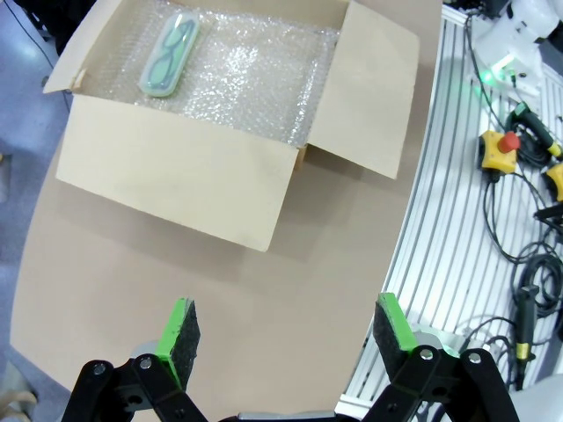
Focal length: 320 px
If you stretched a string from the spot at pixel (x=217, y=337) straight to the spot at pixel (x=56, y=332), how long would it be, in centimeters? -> 29.7 centimeters
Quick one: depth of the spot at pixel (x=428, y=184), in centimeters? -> 61.2 centimeters
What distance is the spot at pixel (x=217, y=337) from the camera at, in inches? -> 16.9 inches
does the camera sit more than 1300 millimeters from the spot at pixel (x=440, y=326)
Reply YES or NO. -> NO
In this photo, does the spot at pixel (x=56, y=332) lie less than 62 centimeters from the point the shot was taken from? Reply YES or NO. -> YES
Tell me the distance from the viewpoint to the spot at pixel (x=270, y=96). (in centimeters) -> 46.3 centimeters
